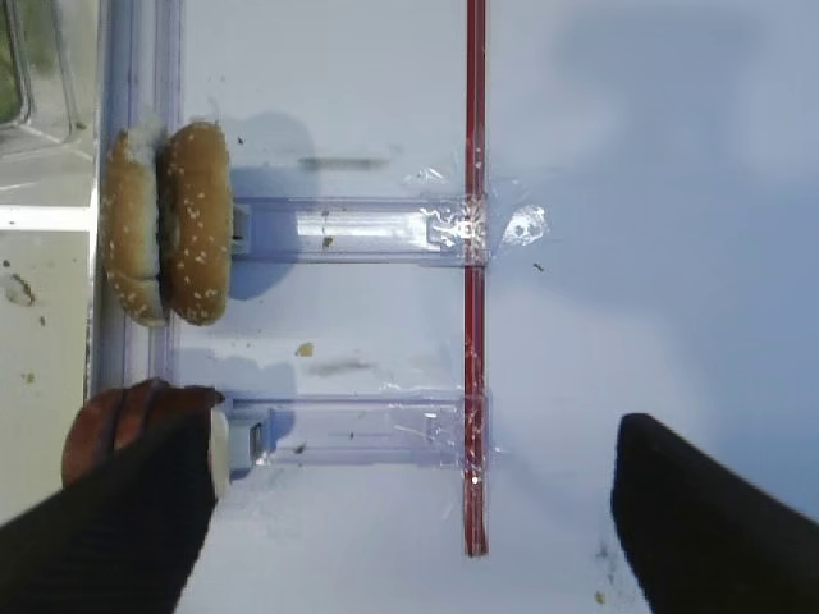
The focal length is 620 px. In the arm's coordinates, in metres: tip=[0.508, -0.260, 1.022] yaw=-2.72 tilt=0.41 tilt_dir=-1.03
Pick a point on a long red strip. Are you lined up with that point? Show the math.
Long red strip: pixel (474, 280)
Spot straight below the gripper: (428, 361)
Error right in the image ~ 0.024 m
Error up in the image ~ 0.043 m
Image right, in the arm's axes = (cos(yaw), sin(yaw)) = (cos(-2.72), sin(-2.72)) = (-0.912, -0.409)
Image up, in the arm's axes = (-sin(yaw), cos(yaw)) = (0.409, -0.912)
Move = error right * image right + error up * image up = 0.024 * (-0.912, -0.409) + 0.043 * (0.409, -0.912) = (-0.004, -0.049) m
New position = tip + move = (0.508, -0.260) + (-0.004, -0.049) = (0.504, -0.309) m
Length of the move = sqrt((-0.004)**2 + (-0.049)**2) = 0.049 m
Lined up (within 0.02 m)? 0.049 >= 0.02, so no
